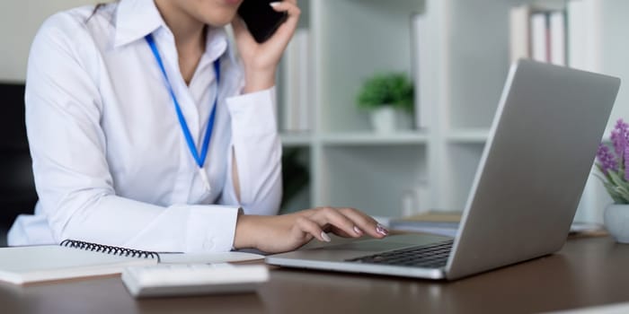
Which of the laptop keyboard or the blue lanyard is the shorter distance from the camera?
Answer: Should be the laptop keyboard.
The book on shelf at (420, 67) vs the silver laptop, which is nearer the lens?
Answer: The nearer one is the silver laptop.
dist the white calculator at (192, 279) to the silver laptop at (500, 184)?
Answer: Around 0.32 meters.
Distance between the laptop keyboard at (411, 257) and the blue lanyard at (179, 109) please
Answer: I get 0.63 meters.
Of the two, the point at (312, 83) and the point at (562, 98), which one is farther back?
Answer: My answer is the point at (312, 83).
Say the depth of the white calculator.
Answer: 1.10 meters, roughly.
Give me the depth of the point at (372, 203).
Answer: About 2.82 meters.
Find the depth of the point at (136, 34).
Answer: 1.76 meters or so.
